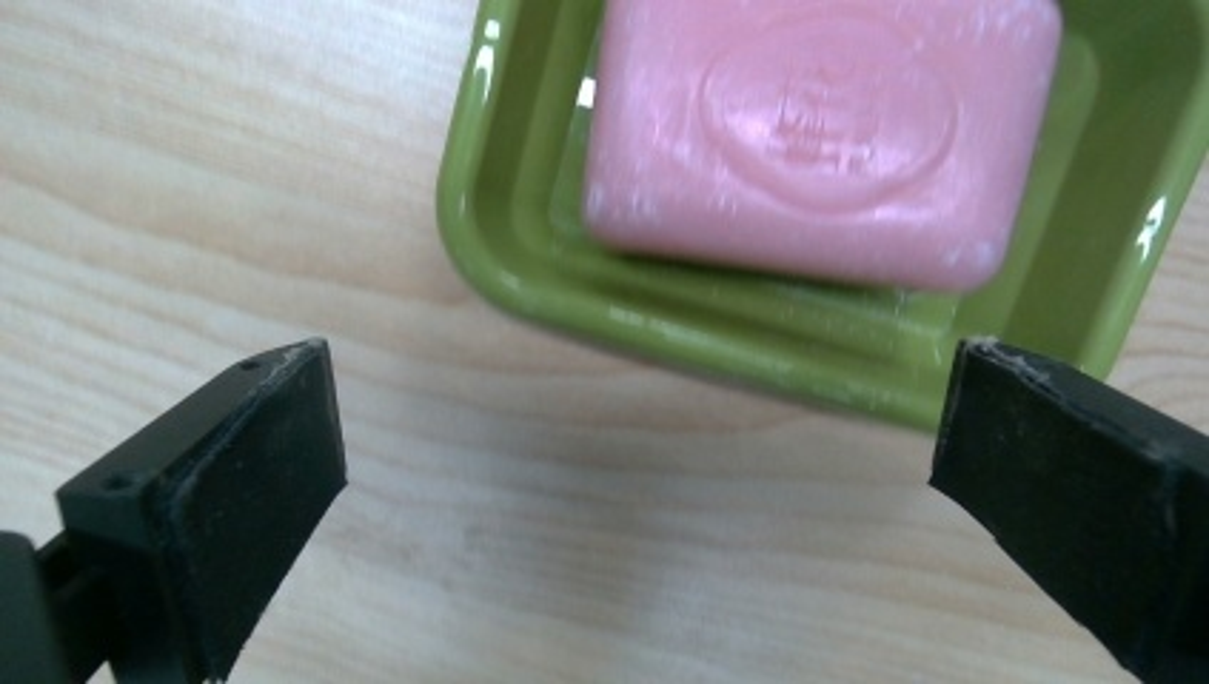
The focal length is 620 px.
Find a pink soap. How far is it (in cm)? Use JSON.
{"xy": [825, 135], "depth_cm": 9.9}
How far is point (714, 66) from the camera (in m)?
0.10
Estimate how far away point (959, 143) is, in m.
0.10
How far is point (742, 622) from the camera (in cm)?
15.3
